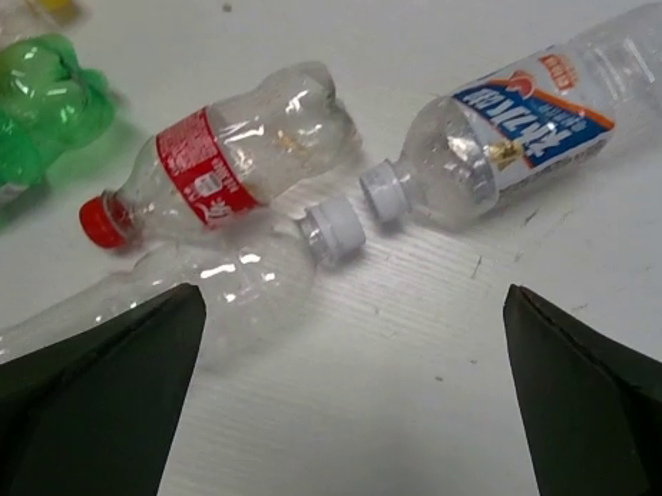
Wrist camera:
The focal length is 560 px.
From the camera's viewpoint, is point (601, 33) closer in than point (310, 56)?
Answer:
yes
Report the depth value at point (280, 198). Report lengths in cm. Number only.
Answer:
34.0
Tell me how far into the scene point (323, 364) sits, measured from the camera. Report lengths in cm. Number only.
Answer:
32.4
